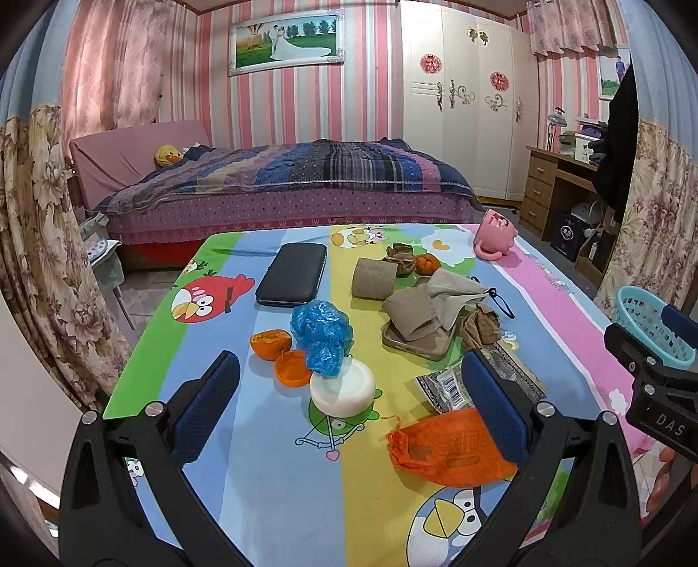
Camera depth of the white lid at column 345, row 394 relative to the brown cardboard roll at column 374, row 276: closer.
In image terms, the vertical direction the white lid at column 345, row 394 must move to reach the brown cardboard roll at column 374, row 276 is up.
